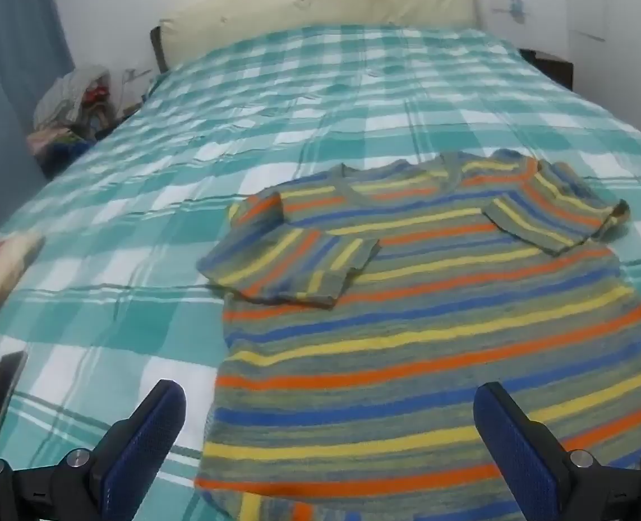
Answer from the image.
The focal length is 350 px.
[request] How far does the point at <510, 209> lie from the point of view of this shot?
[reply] approximately 33.9 cm
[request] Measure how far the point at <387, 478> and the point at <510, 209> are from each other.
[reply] approximately 30.3 cm
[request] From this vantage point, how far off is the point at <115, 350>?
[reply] approximately 29.3 cm
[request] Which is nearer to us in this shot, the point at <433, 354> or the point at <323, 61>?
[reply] the point at <433, 354>
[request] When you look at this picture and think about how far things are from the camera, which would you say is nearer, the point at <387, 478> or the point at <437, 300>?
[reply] the point at <387, 478>
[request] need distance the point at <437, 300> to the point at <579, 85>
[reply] approximately 207.6 cm
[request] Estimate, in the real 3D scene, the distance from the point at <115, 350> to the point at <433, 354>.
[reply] approximately 29.2 cm
